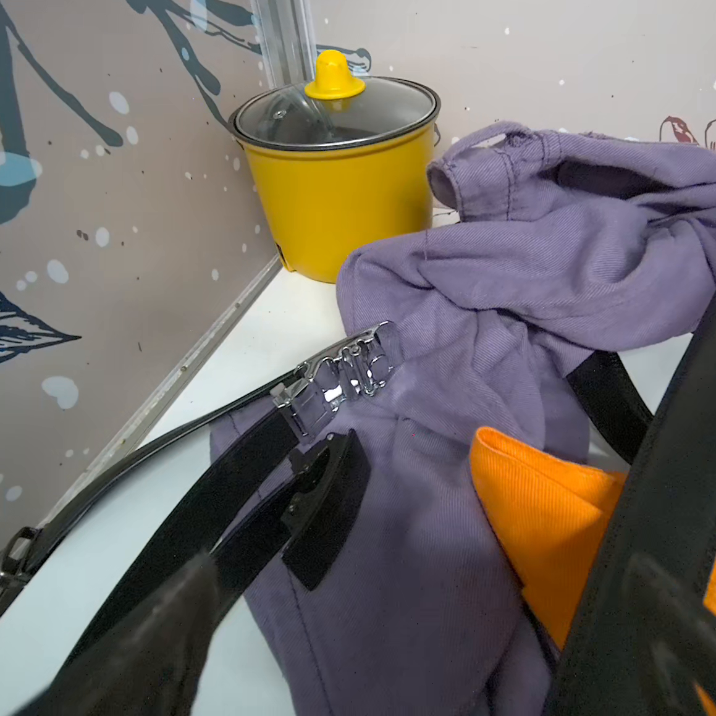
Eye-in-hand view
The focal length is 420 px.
Question: Work out how the tool tip must move in its own frame to touch the lilac garment @ (532,262).
Answer: 6.9 cm to the right, then 1.2 cm up, then 18.0 cm forward

Question: Which way is the silver buckle @ (340,372), left or right of the gripper jaws?
Answer: left

Question: how much further forward from the fingertips to the silver buckle @ (340,372)
Answer: 15.4 cm

